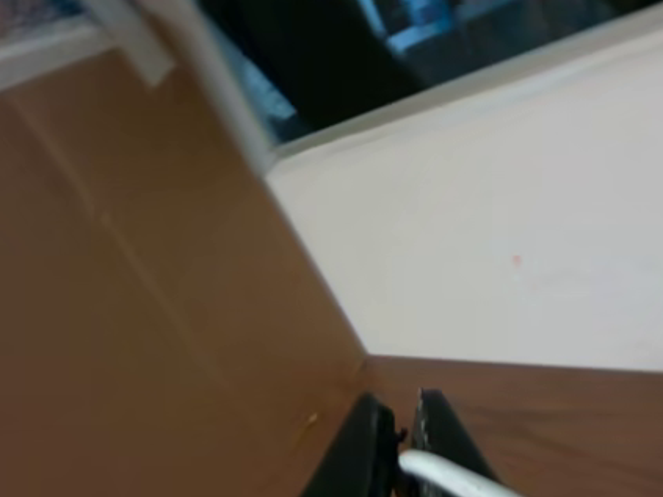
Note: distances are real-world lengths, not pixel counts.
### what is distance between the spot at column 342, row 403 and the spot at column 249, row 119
44.1 centimetres

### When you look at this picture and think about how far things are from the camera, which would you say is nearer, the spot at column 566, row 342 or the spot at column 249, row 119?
the spot at column 566, row 342

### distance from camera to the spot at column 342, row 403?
78.0 centimetres

